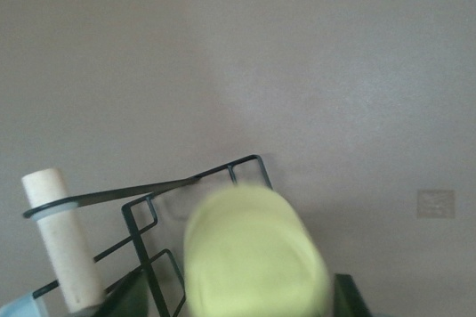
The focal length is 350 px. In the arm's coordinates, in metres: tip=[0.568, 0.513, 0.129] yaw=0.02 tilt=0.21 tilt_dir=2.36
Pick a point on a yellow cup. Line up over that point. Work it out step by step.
Yellow cup: at (256, 276)
Going straight down, the gripper lands at: (242, 283)
Offset right in the picture ≈ 0.008 m
Offset up in the picture ≈ 0.006 m
Picture right, in the arm's axes = (cos(yaw), sin(yaw)) = (cos(0.02), sin(0.02)) = (1.000, 0.020)
Picture up, in the arm's axes = (-sin(yaw), cos(yaw)) = (-0.020, 1.000)
Move = offset right × picture right + offset up × picture up = 0.008 × (1.000, 0.020) + 0.006 × (-0.020, 1.000) = (0.008, 0.006) m
Target = tip + move = (0.568, 0.513) + (0.008, 0.006) = (0.576, 0.519) m
Distance to move = √(0.008² + 0.006²) = 0.010 m
Lined up before moving (within 0.02 m)? 0.010 < 0.02, so yes
